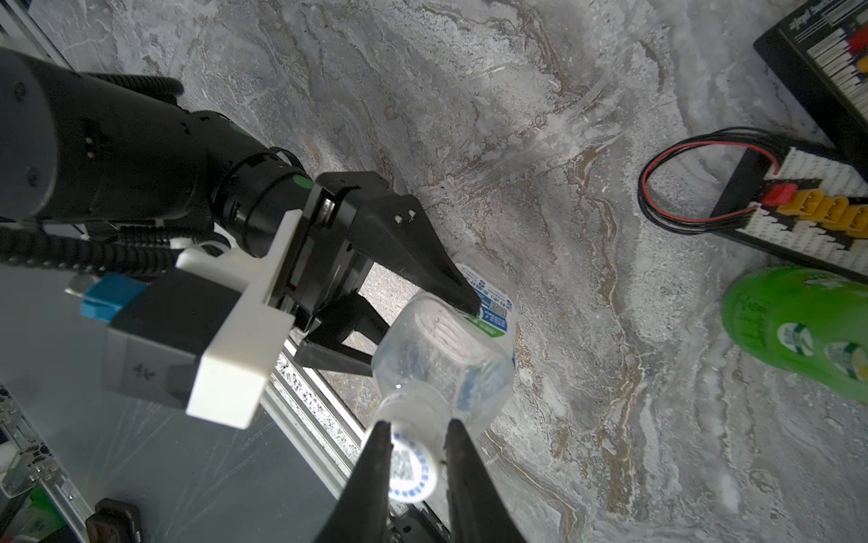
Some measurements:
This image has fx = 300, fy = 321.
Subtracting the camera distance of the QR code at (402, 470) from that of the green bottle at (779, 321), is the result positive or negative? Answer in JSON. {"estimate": "positive"}
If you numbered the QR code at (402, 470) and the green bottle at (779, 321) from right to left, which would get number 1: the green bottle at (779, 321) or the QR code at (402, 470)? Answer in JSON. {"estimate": "the green bottle"}
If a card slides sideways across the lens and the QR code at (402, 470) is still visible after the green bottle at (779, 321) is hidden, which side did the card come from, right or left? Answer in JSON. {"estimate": "right"}
